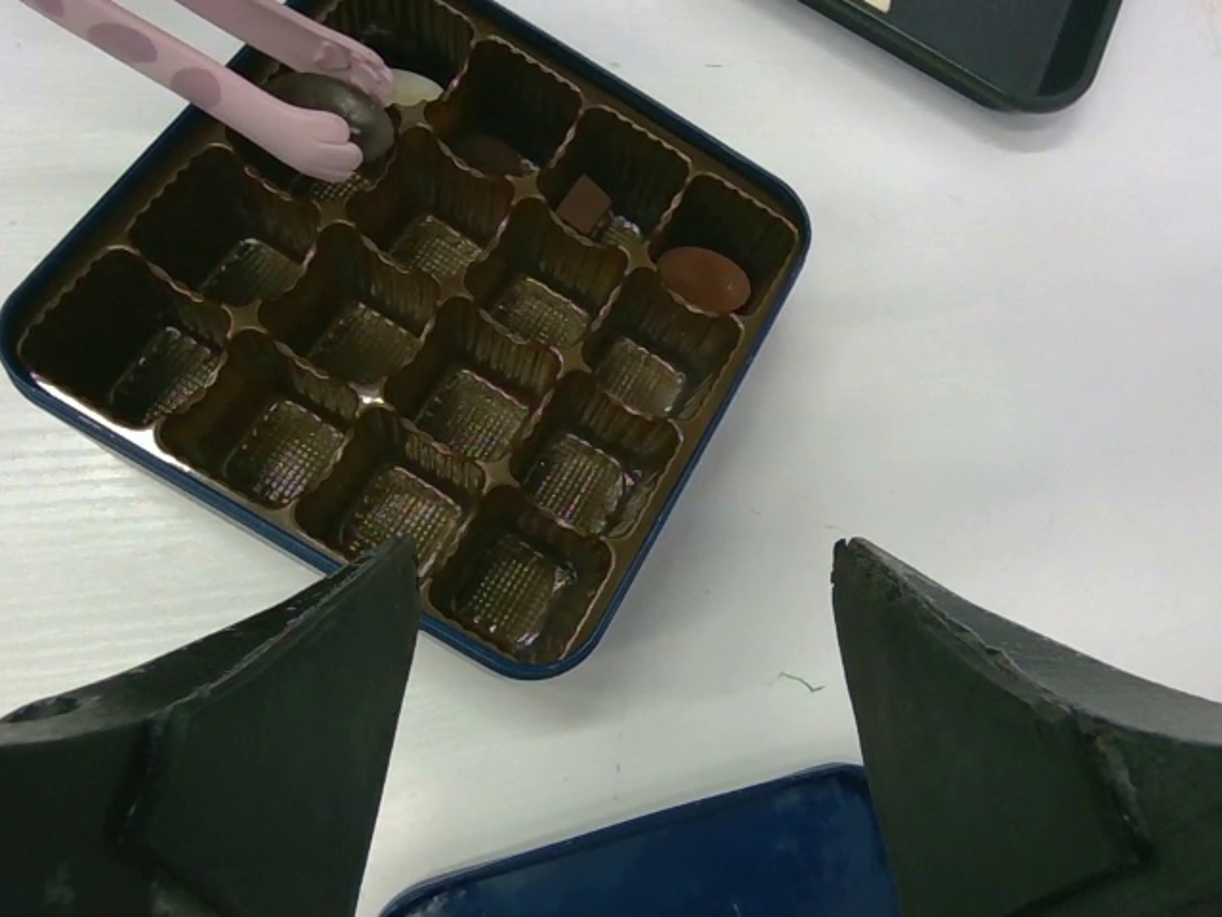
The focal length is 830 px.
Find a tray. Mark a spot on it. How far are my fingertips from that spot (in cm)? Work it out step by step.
Where the fingertips would meet: pixel (622, 554), depth ≈ 15.0 cm
Tray: pixel (375, 342), depth ≈ 28.7 cm
Ahead = object depth − fingertip depth = 28.7 − 15.0 = 13.7 cm
Right of the fingertips ≈ -8.8 cm
Down from the fingertips ≈ -5.8 cm
Total distance = √(ahead² + right² + down²) = √(13.7² + (-8.8)² + (-5.8)²) = 17.3 cm
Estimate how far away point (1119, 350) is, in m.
0.363
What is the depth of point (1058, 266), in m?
0.367
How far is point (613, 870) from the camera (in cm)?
26.2
